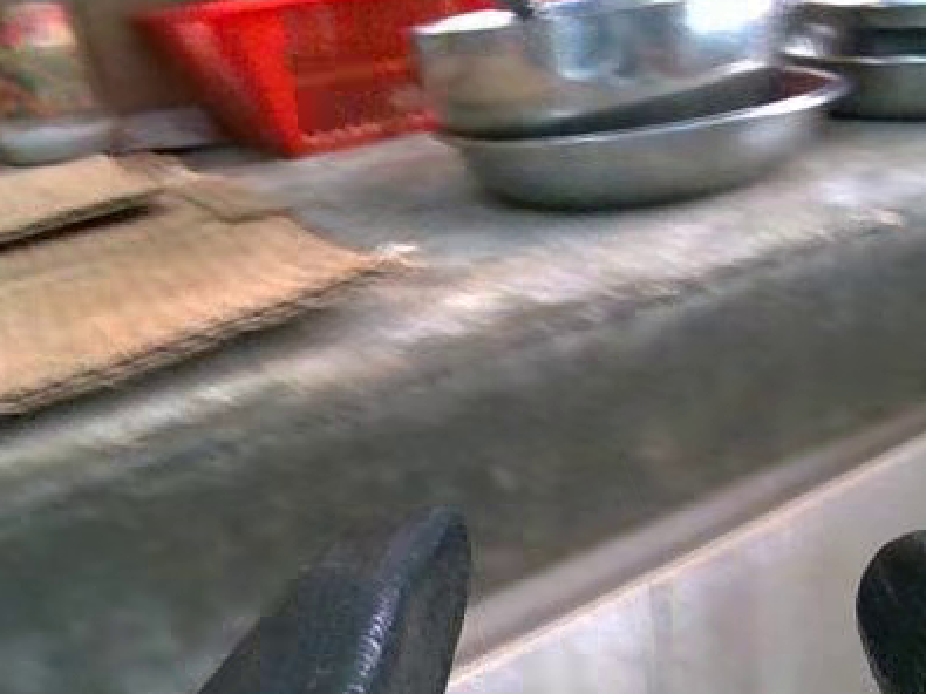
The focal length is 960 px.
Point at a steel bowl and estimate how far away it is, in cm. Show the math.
Position in the image: (610, 57)
Edge pixels: (424, 88), (783, 33)
Size in pixels = √((783 - 424)² + (88 - 33)²) = 363 px
Physical size ≈ 13.5 cm
Distance from the camera = focal length · physical size / size in pixels = 960 · 13.5 / 363 = 35.7 cm
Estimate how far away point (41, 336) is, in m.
0.281
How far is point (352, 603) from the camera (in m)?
0.074
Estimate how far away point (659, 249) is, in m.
0.305
